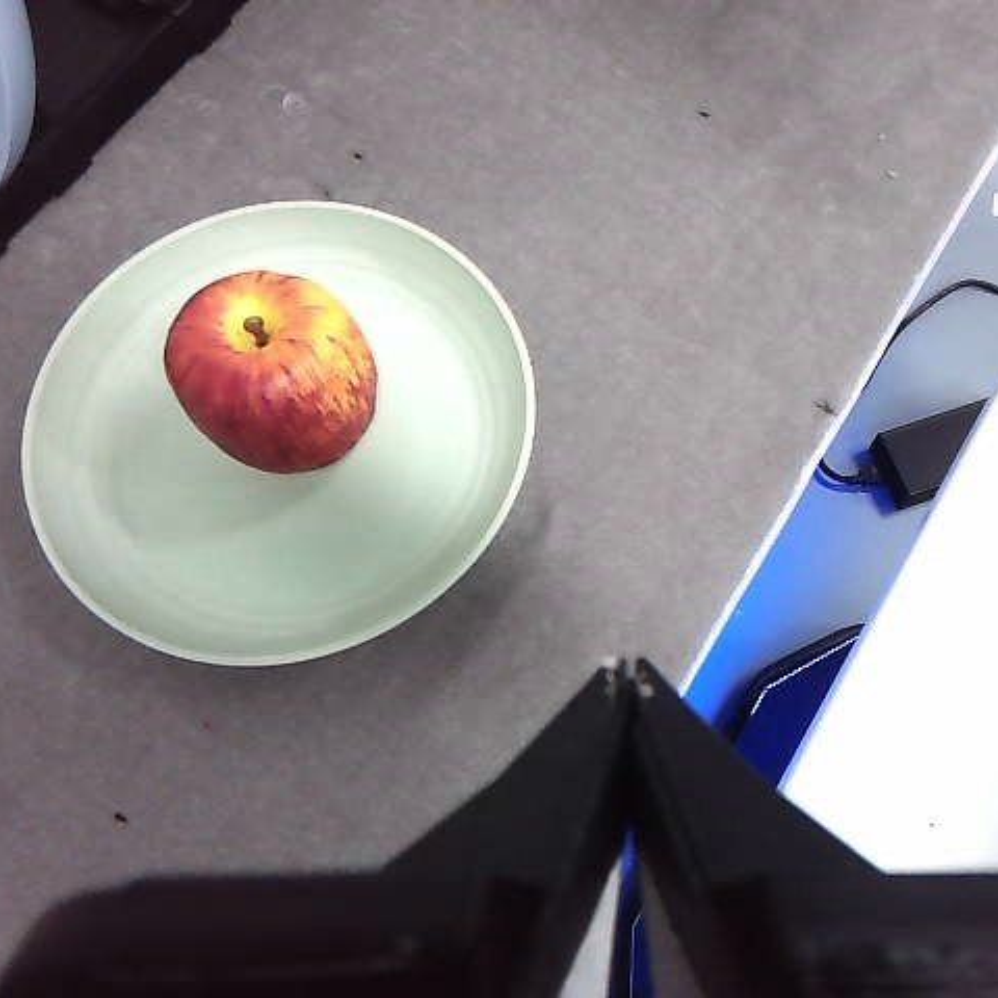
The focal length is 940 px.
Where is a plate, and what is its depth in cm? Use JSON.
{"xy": [194, 562], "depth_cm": 37.7}
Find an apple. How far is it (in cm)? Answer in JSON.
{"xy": [273, 371], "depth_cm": 33.5}
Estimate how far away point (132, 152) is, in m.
0.445
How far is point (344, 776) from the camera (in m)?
0.356
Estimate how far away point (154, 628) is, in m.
0.357
